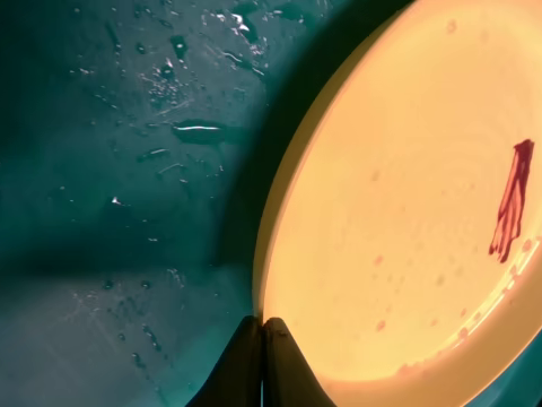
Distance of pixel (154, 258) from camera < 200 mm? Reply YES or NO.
YES

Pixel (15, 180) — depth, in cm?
7.8 cm

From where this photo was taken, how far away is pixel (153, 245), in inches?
3.9 in

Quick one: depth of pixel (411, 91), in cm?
11.0 cm

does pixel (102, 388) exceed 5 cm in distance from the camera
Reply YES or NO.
YES

